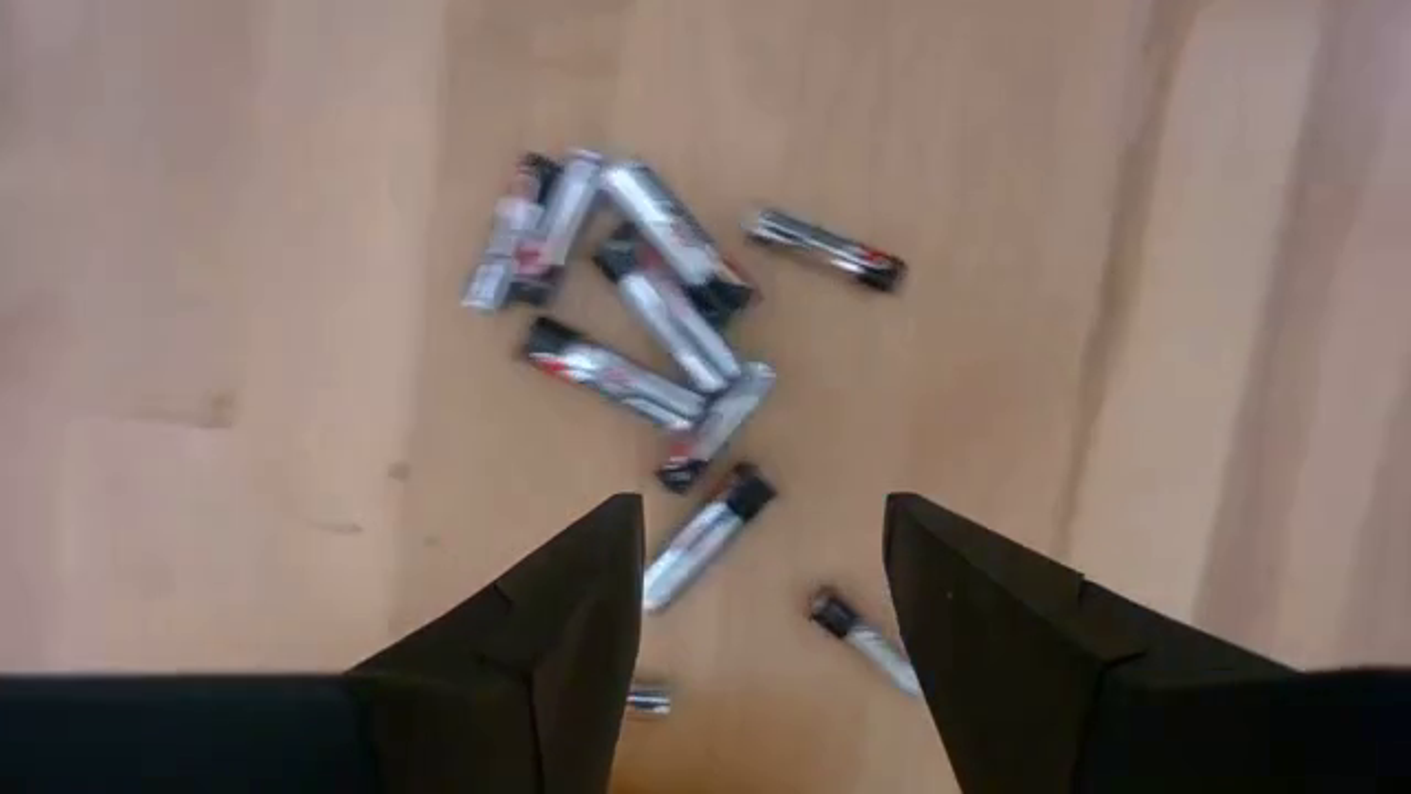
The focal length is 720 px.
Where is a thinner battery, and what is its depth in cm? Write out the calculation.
Location: (561, 351)
Opposite edges: (527, 335), (697, 419)
Size in the image = sqrt((697 - 527)**2 + (419 - 335)**2) = 190 px
True size ~ 4.9 cm
Depth = focal length * true size / size in the image = 720 * 4.9 / 190 = 18.6 cm
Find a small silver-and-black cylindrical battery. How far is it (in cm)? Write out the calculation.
Location: (649, 206)
Opposite edges: (613, 164), (736, 311)
Size in the image = sqrt((736 - 613)**2 + (311 - 164)**2) = 192 px
True size ~ 4.8 cm
Depth = focal length * true size / size in the image = 720 * 4.8 / 192 = 18.0 cm
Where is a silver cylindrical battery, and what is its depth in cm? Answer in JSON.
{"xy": [834, 616], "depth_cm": 19.8}
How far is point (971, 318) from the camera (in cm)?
19.8
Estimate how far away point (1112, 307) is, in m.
0.199
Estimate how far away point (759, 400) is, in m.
0.198
